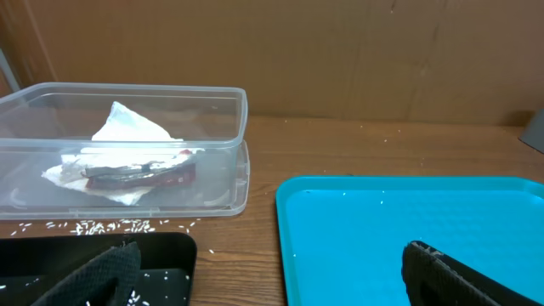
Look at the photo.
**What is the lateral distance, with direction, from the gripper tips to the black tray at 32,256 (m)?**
Left 0.220 meters.

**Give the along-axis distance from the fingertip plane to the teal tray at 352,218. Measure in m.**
0.208 meters.

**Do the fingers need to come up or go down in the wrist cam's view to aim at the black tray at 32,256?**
Down.

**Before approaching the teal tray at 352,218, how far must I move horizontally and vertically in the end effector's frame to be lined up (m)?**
Right 0.100 meters and down 0.154 meters.

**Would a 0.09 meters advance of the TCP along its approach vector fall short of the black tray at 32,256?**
Yes.

